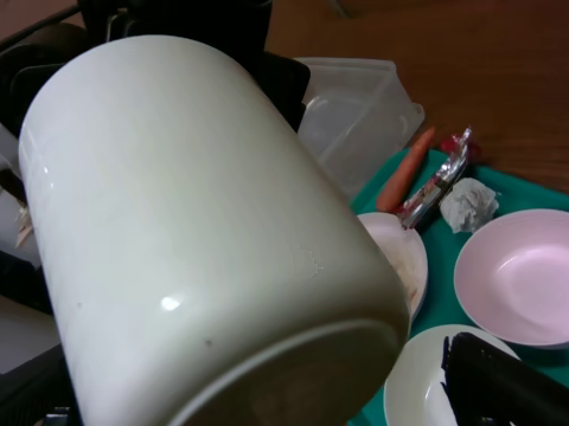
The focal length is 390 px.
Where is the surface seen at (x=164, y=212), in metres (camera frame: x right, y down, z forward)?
(-0.021, 0.000, 0.065)

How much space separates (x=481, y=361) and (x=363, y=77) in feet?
1.914

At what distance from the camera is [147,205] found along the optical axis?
0.218 ft

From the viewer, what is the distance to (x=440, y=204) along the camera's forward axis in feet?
1.440

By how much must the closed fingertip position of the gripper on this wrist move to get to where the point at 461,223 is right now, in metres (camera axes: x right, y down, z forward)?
(0.181, -0.024, 0.295)

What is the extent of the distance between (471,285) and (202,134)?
0.344 m

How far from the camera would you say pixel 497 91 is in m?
0.509

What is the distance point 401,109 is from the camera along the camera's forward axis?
0.547m

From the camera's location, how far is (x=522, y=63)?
506mm

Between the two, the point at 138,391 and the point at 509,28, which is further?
the point at 509,28

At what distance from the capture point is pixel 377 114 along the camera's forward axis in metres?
0.523

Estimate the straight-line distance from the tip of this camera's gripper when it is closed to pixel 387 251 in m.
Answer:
0.402

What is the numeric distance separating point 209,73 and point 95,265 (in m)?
0.052

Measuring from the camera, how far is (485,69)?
547 mm

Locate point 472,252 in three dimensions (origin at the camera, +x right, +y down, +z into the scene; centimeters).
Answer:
(17.5, 3.7, 36.2)

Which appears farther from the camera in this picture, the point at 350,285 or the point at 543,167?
the point at 543,167

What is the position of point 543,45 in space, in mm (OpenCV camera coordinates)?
(334, -216, 498)

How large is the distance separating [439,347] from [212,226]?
33.5 cm

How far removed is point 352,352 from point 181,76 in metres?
0.070

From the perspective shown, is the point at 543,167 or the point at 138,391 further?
the point at 543,167

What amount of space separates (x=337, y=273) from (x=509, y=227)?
353 millimetres

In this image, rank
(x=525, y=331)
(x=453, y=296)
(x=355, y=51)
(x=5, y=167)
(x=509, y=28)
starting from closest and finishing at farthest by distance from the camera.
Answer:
(x=5, y=167), (x=525, y=331), (x=453, y=296), (x=509, y=28), (x=355, y=51)

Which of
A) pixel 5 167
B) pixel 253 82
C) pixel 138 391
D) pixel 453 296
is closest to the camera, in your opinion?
pixel 138 391

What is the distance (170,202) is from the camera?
0.066m

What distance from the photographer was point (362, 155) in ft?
1.776

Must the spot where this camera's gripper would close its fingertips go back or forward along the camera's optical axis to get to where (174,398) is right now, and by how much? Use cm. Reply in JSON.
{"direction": "back", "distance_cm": 4.1}

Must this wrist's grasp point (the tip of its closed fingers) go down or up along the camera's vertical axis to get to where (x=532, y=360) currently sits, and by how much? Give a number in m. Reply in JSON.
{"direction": "down", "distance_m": 0.088}
